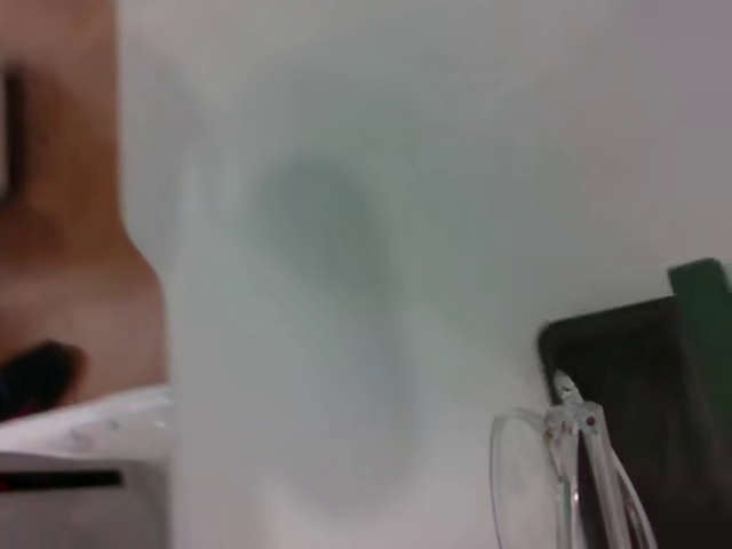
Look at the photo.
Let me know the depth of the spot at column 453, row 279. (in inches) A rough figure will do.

13

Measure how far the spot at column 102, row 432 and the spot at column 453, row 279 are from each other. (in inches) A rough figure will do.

8

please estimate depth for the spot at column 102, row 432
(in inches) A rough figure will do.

14

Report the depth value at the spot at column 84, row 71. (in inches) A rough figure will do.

49

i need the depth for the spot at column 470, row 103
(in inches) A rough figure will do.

14

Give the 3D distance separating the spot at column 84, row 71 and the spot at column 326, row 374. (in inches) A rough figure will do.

44

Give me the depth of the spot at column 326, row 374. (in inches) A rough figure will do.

13

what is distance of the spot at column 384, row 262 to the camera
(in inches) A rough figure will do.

14

